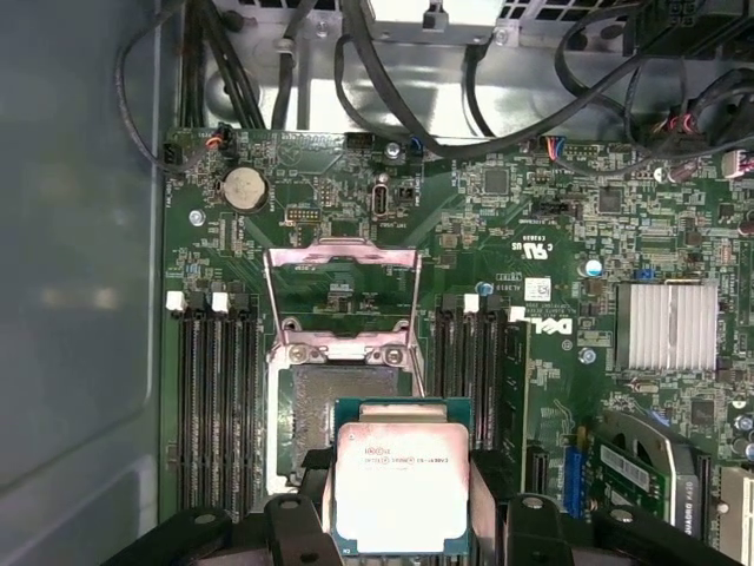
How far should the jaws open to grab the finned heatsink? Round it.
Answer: About 0.05 metres
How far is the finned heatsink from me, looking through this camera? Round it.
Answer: About 0.23 metres
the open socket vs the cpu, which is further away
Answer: The open socket
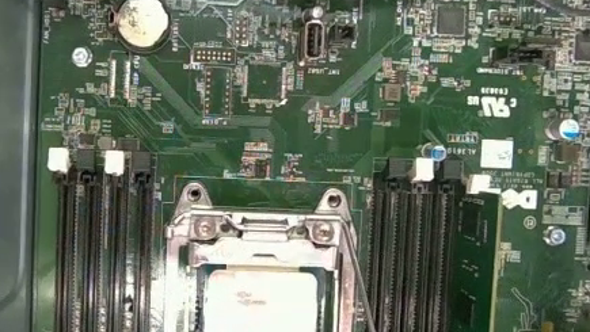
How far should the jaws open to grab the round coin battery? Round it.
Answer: About 0.02 metres
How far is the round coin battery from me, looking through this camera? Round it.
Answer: About 0.21 metres
